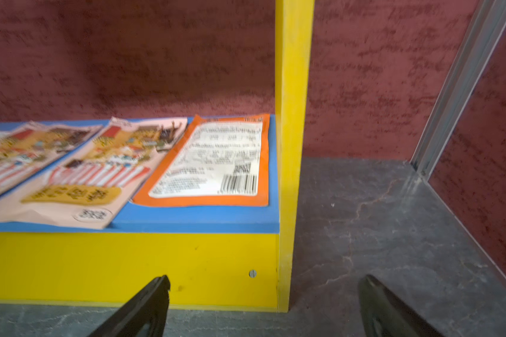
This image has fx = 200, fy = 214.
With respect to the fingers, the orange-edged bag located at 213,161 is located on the left.
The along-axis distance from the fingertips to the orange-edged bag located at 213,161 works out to 12.8 centimetres.
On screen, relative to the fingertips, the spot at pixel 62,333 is lower.
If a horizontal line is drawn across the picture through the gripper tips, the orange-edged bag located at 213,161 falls above it.
